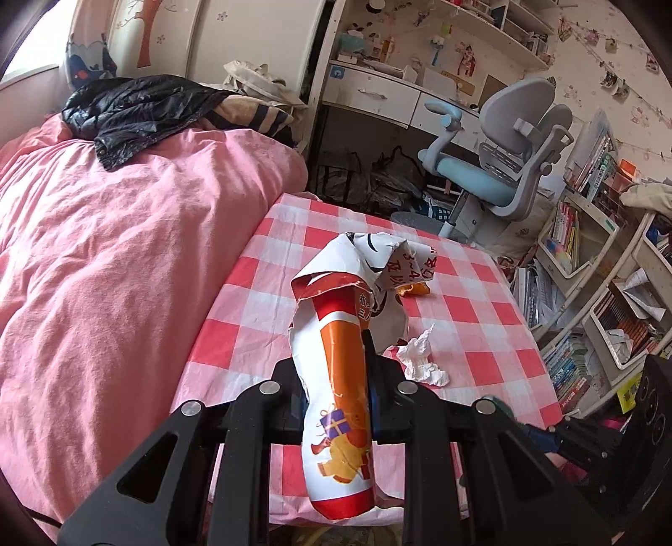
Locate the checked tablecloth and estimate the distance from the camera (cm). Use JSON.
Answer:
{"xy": [482, 311], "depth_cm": 37.5}

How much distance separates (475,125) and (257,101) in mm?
984

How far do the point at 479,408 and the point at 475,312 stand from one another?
0.36 metres

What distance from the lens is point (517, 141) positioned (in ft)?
1.88

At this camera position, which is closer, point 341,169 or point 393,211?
point 341,169

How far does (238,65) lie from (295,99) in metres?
0.27

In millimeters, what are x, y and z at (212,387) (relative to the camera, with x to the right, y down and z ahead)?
(-106, 99, 192)

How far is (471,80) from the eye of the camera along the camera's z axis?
1.16m

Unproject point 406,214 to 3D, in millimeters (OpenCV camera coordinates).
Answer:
(342, -280, 1182)

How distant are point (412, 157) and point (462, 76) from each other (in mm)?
699

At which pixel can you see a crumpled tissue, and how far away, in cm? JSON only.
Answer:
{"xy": [422, 360], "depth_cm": 26.8}

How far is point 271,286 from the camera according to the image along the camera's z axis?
0.31m

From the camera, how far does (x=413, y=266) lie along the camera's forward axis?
0.416 feet

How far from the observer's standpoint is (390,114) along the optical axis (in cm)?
96.9

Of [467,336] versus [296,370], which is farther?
[467,336]

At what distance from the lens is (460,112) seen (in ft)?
1.98

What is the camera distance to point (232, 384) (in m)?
0.20

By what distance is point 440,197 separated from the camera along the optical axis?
4.788 feet

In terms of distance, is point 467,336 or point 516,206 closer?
point 467,336

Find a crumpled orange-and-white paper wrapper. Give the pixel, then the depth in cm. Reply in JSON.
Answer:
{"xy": [342, 370], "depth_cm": 7.3}
